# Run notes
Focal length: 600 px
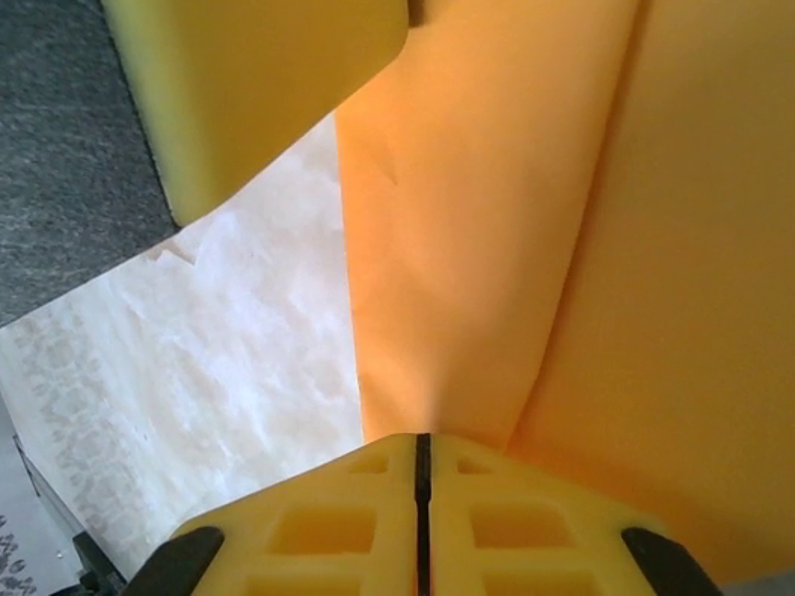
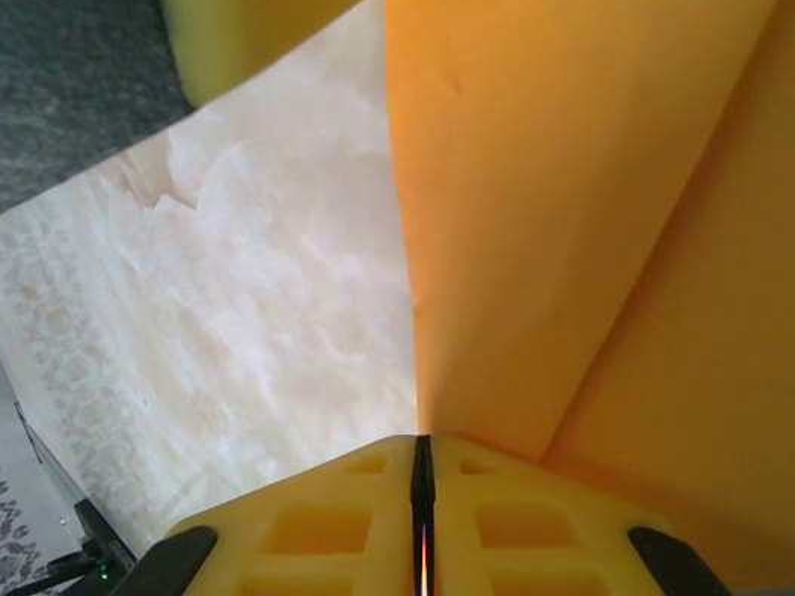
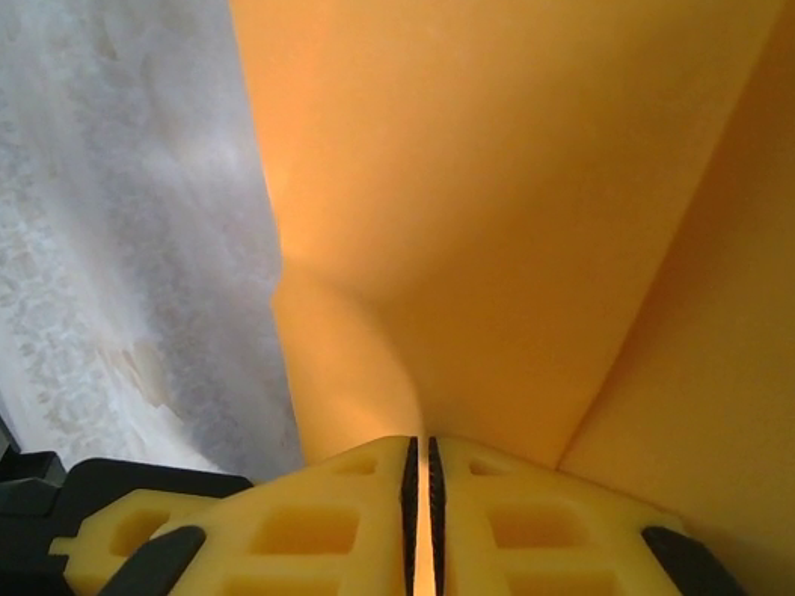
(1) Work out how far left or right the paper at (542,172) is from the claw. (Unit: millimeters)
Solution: 12 mm to the right to line up with the paper at (542,172).
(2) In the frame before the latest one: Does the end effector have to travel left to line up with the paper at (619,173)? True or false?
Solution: false
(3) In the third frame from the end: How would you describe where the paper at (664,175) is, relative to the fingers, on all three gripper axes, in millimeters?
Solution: 26 mm to the right, 51 mm up and 7 mm back.
